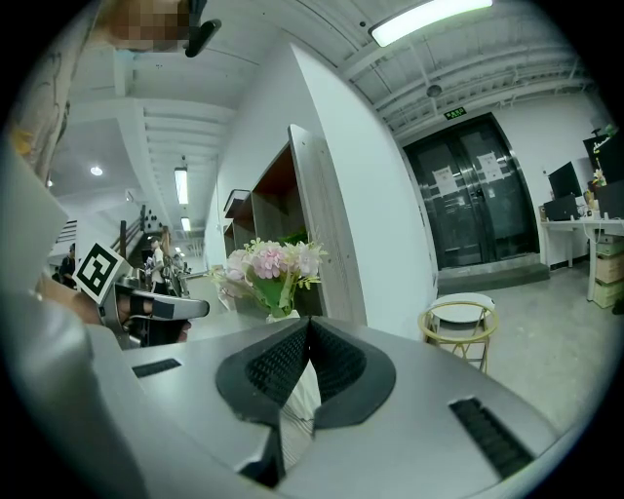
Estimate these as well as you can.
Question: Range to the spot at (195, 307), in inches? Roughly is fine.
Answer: 6 inches.

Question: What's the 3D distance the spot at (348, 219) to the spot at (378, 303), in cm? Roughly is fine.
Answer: 26 centimetres.

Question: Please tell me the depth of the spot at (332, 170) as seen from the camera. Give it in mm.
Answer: 360 millimetres.

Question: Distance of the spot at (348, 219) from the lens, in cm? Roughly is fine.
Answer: 36 centimetres.

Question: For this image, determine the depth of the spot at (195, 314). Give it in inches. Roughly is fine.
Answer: 6 inches.

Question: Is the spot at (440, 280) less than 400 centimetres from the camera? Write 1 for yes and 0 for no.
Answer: 1

